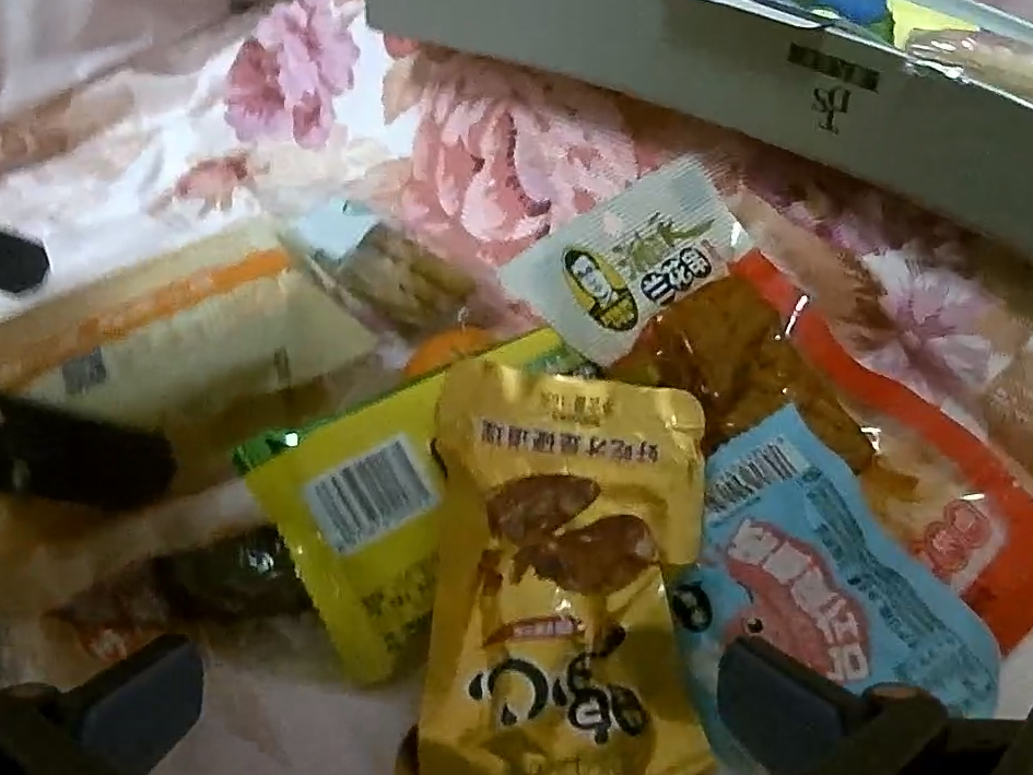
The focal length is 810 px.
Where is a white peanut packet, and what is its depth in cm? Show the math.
Position in the image: (625, 273)
Opposite edges: (592, 209), (662, 310)
Span in pixels = √((662 - 592)² + (310 - 209)²) = 123 px
True span ≈ 3.4 cm
Distance = focal length × true span / span in pixels = 810 × 3.4 / 123 = 22.4 cm
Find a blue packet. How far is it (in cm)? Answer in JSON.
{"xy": [843, 584], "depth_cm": 15.6}
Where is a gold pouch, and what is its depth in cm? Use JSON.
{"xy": [559, 617], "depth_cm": 15.9}
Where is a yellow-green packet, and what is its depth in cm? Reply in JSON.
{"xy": [355, 531], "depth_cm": 16.6}
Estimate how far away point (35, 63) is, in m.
0.340
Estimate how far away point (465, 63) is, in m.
0.287
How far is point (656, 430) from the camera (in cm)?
18.3
